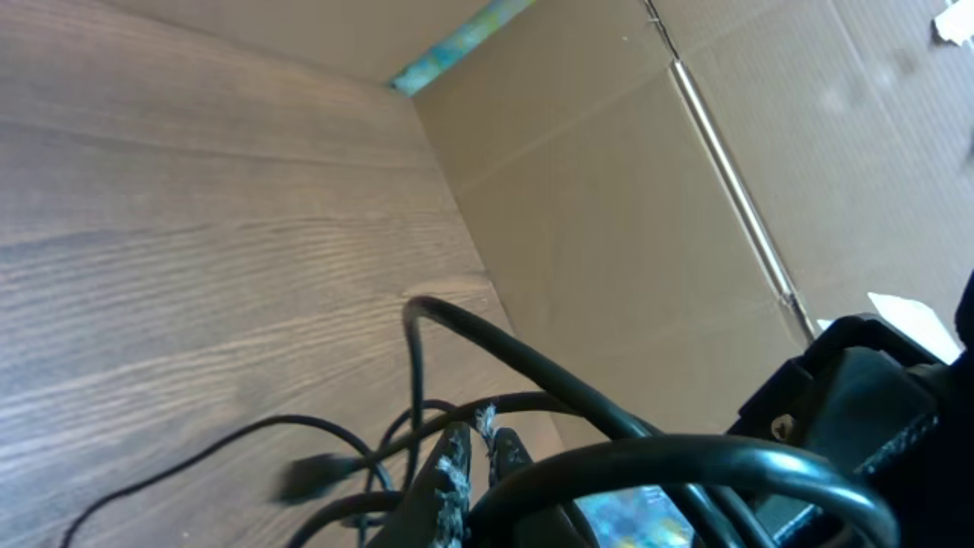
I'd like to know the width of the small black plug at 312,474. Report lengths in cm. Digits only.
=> 4.0
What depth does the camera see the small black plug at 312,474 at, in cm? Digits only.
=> 48.9
